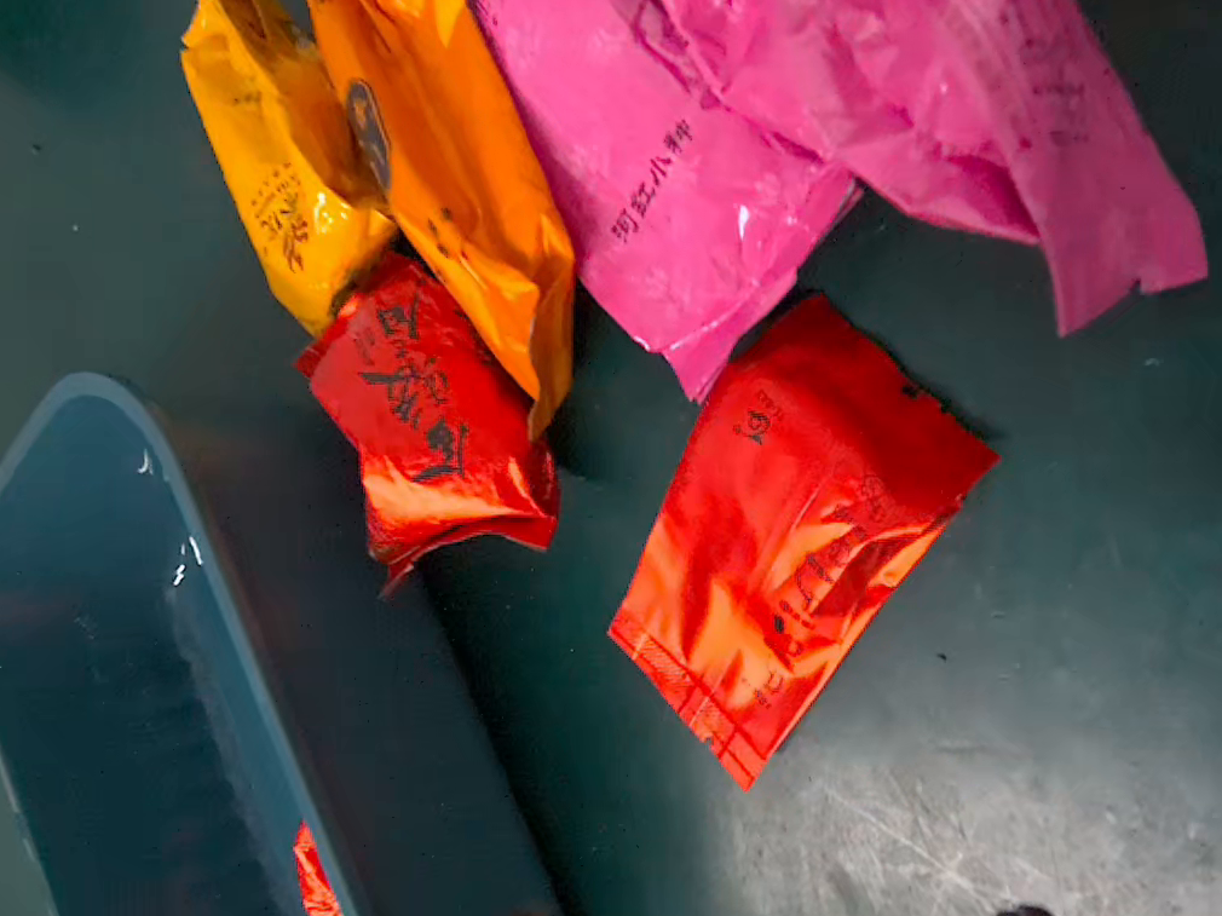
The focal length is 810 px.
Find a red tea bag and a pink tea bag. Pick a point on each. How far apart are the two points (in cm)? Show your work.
Red tea bag: pixel (833, 470), depth ≈ 16.9 cm
Pink tea bag: pixel (695, 202), depth ≈ 17.1 cm
Difference across the image ≈ 6.0 cm
Depth difference = 17.1 - 16.9 = 0.2 cm
Straight-line distance = sqrt(difference across the image^2 + depth difference^2) = sqrt(6.0^2 + 0.2^2) = 6.0 cm
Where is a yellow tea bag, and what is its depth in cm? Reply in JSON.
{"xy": [307, 197], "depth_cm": 21.4}
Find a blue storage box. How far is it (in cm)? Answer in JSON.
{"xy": [219, 701], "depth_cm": 33.1}
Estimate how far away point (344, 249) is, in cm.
21.6
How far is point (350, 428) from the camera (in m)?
0.202
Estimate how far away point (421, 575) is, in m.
0.264
